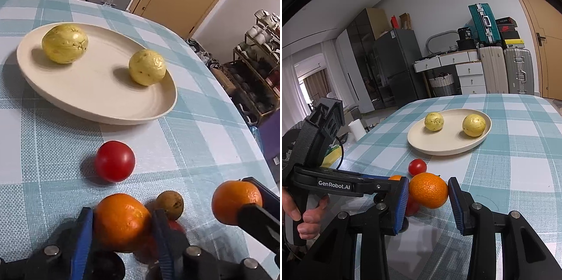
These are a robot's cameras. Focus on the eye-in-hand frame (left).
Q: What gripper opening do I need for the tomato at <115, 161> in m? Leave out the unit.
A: 0.036
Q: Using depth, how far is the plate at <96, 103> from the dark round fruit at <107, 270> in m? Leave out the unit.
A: 0.181
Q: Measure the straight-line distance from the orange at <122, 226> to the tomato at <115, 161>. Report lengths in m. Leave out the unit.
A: 0.061
